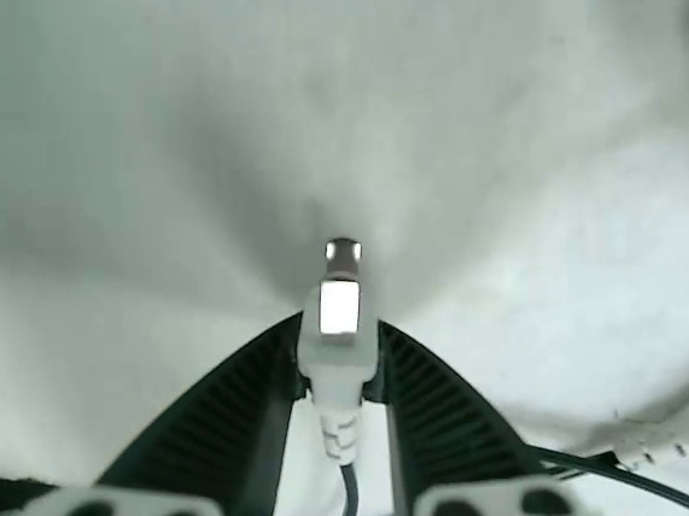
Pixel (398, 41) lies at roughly 92mm from the camera.
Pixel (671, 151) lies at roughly 96mm from the camera.
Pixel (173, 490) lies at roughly 81mm from the camera.
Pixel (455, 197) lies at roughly 105mm from the camera.
